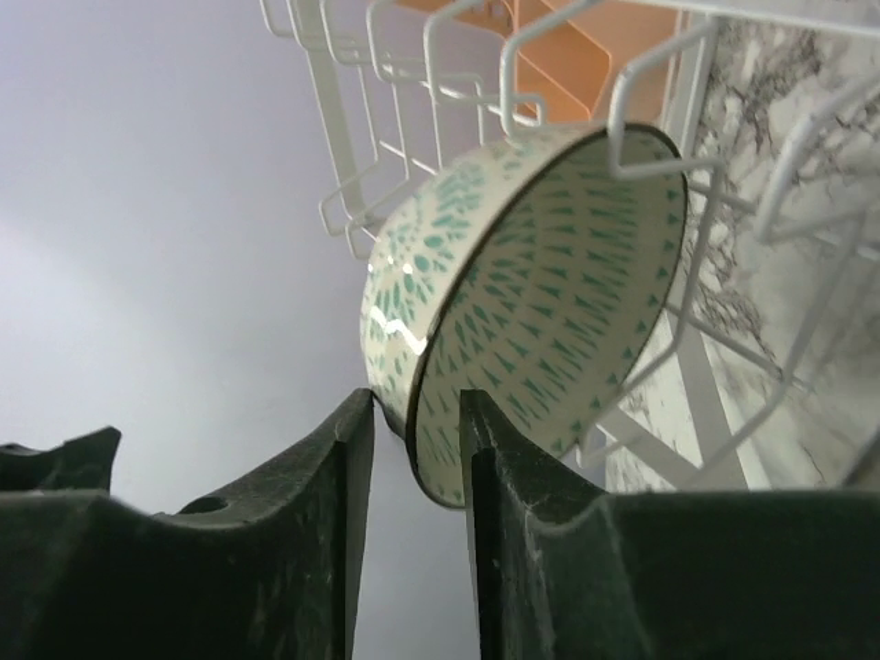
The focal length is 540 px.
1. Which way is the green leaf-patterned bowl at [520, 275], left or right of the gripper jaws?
Right
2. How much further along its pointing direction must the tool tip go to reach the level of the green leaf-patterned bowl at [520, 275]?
Roughly 4.9 centimeters
